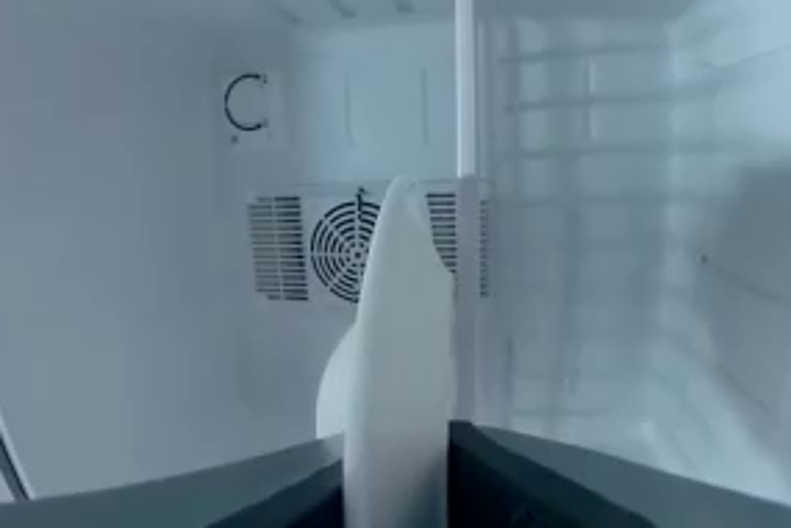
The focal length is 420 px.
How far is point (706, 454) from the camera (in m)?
0.23
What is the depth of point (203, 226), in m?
0.32
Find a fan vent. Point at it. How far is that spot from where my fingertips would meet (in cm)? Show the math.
Where the fingertips would meet: pixel (402, 419), depth ~ 10.7 cm
Fan vent: pixel (278, 254), depth ~ 32.9 cm
Forward = object depth - fingertip depth = 32.9 - 10.7 = 22.2 cm
Right of the fingertips ~ -11.4 cm
Down from the fingertips ~ -2.7 cm
Total distance = sqrt(forward**2 + right**2 + down**2) = sqrt(22.2**2 + (-11.4)**2 + (-2.7)**2) = 25.1 cm
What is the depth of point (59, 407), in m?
0.18
